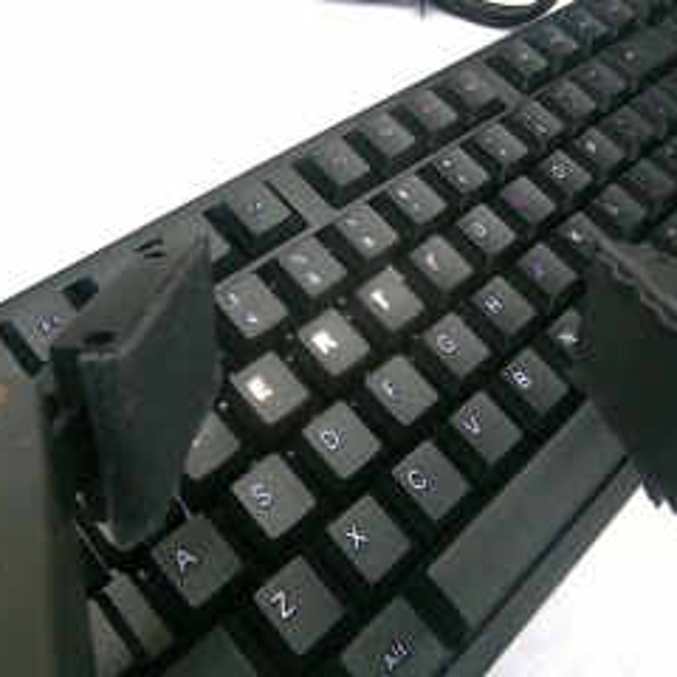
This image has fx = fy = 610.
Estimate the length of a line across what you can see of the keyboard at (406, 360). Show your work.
Real span ≈ 13.2 cm
Edges: (293, 147), (537, 605)
Apparent span = √((537 − 293)² + (605 − 147)²) = 519 px
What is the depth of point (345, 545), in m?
0.124
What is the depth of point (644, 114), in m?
0.207
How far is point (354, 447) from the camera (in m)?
0.133
